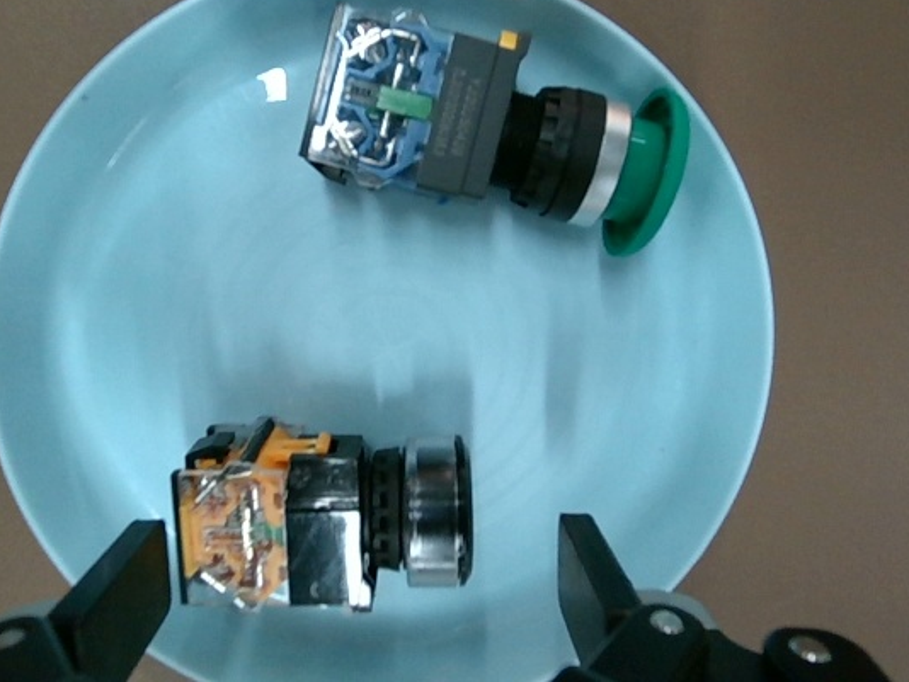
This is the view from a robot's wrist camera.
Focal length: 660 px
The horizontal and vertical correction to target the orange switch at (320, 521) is 0.9 cm left and 1.1 cm up.
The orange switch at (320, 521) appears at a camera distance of 14.6 cm.
